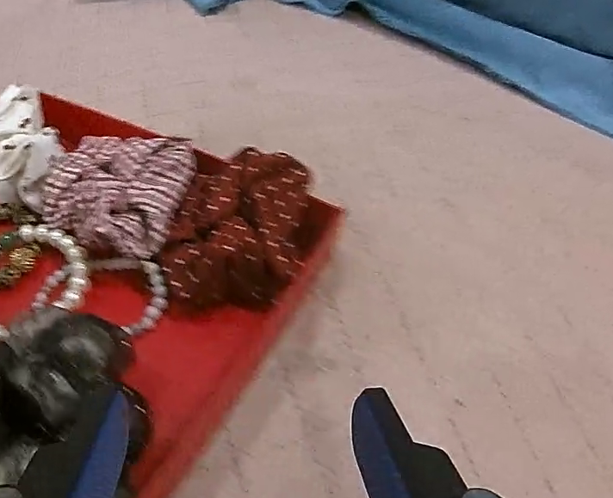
Query: Tell me: the spot at pixel (521, 59) or the spot at pixel (549, 358), which is nearer the camera?
Result: spot at pixel (549, 358)
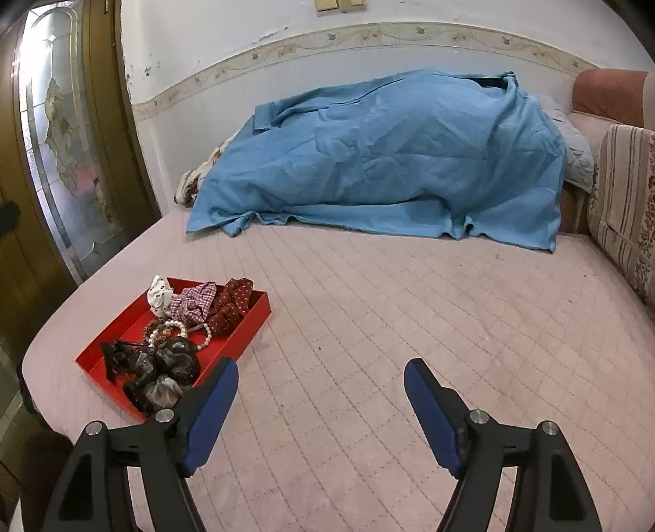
Query: Tell me: the spot at pixel (426, 421) or the spot at pixel (382, 497), which is nearer the camera?
Result: spot at pixel (426, 421)
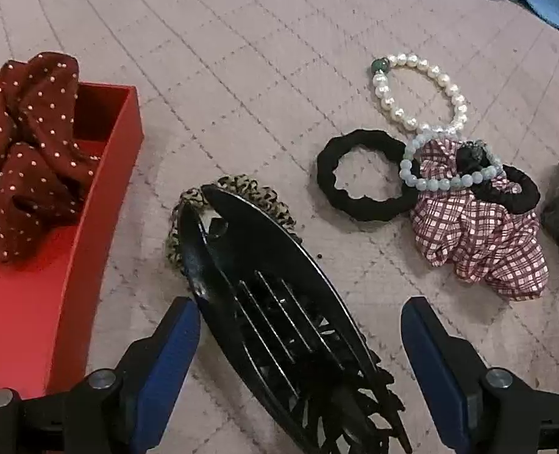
Query: Tell me: the spot at pixel (498, 381) or the spot at pixel (439, 311), which is nearer the camera?
Result: spot at pixel (498, 381)
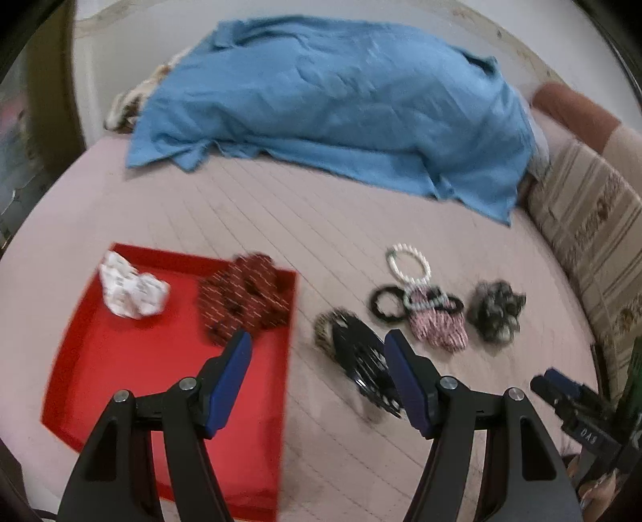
Query: Tell me: the spot at pixel (254, 184) or the spot at pixel (263, 237), which is nearer the camera?
Result: spot at pixel (263, 237)
